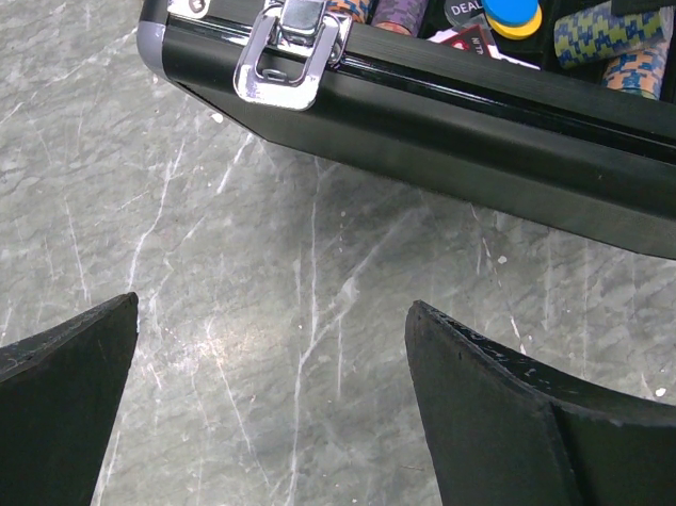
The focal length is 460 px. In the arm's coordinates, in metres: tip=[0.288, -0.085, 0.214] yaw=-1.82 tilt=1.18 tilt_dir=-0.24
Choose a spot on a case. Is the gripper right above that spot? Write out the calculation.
Case: at (608, 164)
Where the gripper would land: (285, 354)
Gap right in the picture: about 0.099 m
Gap up in the picture: about 0.038 m
Picture right, in the arm's axes = (cos(yaw), sin(yaw)) = (cos(-1.82), sin(-1.82)) = (-0.247, -0.969)
Picture up, in the arm's axes = (-sin(yaw), cos(yaw)) = (0.969, -0.247)
Move = gap right * picture right + gap up * picture up = 0.099 * (-0.247, -0.969) + 0.038 * (0.969, -0.247) = (0.012, -0.105) m
New position = tip + move = (0.288, -0.085) + (0.012, -0.105) = (0.300, -0.190) m
Distance to move = sqrt(0.012^2 + (-0.105)^2) = 0.106 m
Lined up (within 0.02 m)? 0.106 >= 0.02, so no
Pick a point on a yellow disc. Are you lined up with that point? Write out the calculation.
Yellow disc: at (520, 32)
Where the gripper would land: (285, 354)
Gap right in the picture: about 0.194 m
Gap up in the picture: about 0.264 m
Picture right, in the arm's axes = (cos(yaw), sin(yaw)) = (cos(-1.82), sin(-1.82)) = (-0.247, -0.969)
Picture up, in the arm's axes = (-sin(yaw), cos(yaw)) = (0.969, -0.247)
Move = gap right * picture right + gap up * picture up = 0.194 * (-0.247, -0.969) + 0.264 * (0.969, -0.247) = (0.208, -0.253) m
New position = tip + move = (0.288, -0.085) + (0.208, -0.253) = (0.496, -0.338) m
Distance to move = sqrt(0.208^2 + (-0.253)^2) = 0.328 m
Lined up (within 0.02 m)? 0.328 >= 0.02, so no
